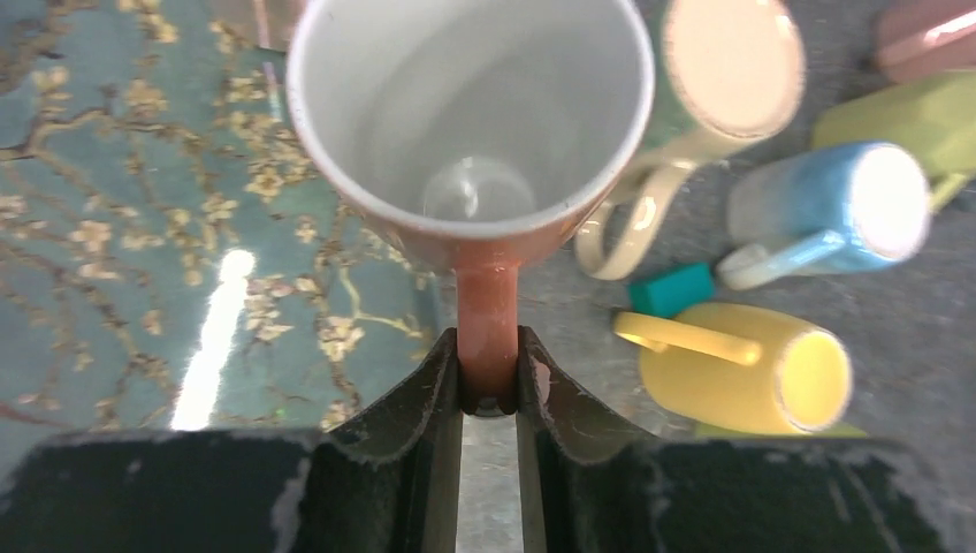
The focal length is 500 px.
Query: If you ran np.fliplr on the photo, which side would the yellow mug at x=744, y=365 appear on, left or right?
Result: left
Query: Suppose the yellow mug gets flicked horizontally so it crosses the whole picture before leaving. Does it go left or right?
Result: left
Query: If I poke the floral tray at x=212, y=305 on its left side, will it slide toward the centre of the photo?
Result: yes
